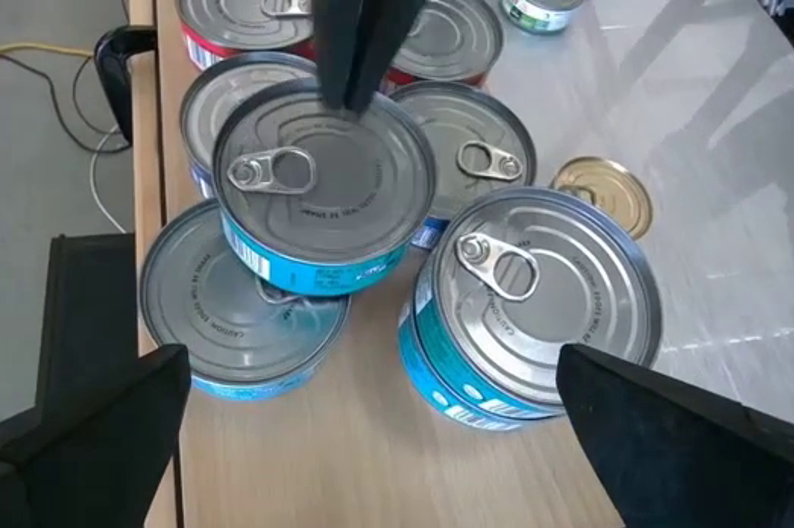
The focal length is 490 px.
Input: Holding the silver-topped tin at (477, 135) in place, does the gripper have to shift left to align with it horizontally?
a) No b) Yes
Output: a) No
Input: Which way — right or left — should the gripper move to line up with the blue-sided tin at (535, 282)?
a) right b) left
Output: a) right
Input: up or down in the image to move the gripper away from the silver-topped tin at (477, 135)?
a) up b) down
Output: b) down
